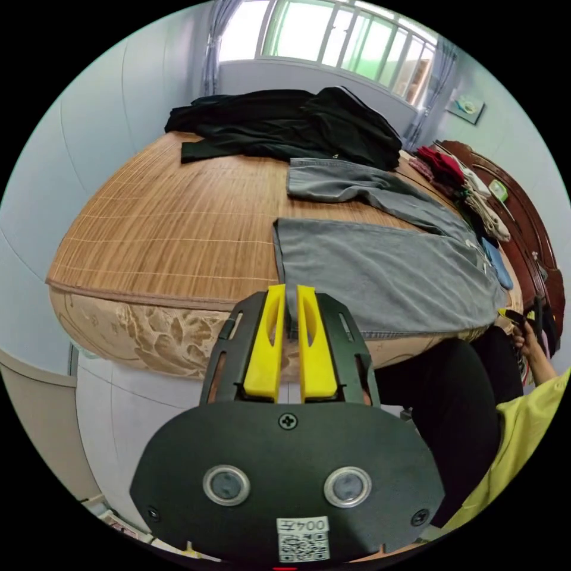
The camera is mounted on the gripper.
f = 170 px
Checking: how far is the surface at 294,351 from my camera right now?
27.4 cm

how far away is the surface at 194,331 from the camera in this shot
25.3 cm

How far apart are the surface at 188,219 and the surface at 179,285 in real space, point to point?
17.8 cm

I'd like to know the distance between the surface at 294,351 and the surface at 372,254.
28.2 cm

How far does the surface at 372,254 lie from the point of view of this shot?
36.4 cm

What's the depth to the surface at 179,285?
26.0 cm

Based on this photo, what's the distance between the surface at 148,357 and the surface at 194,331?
17.0 cm

